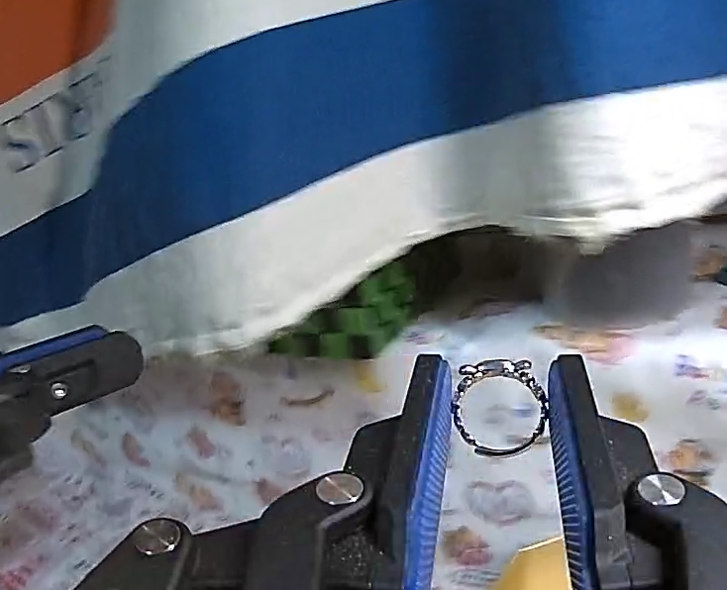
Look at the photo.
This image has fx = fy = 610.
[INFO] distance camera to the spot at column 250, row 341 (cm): 24.4
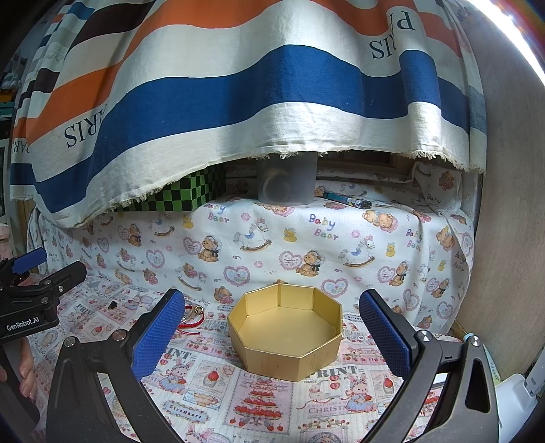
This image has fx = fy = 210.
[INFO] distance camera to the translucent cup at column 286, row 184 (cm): 25.3
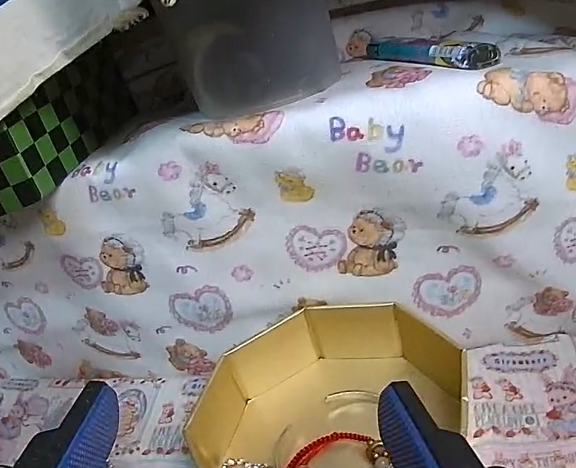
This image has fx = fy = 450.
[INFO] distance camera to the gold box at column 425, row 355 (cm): 20.8
